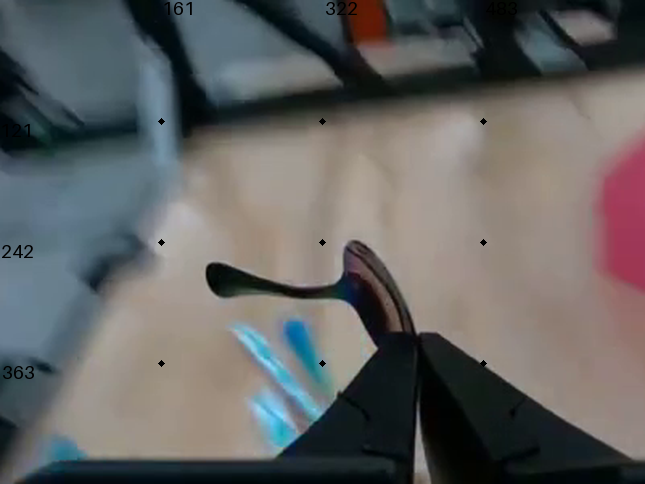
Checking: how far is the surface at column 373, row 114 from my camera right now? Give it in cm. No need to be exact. Roughly 60 centimetres
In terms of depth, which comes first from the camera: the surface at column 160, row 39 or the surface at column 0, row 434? The surface at column 0, row 434
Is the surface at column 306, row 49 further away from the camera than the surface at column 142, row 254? Yes
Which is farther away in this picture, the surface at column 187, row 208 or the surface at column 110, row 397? The surface at column 187, row 208
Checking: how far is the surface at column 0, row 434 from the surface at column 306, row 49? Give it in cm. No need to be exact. Roughly 45 centimetres
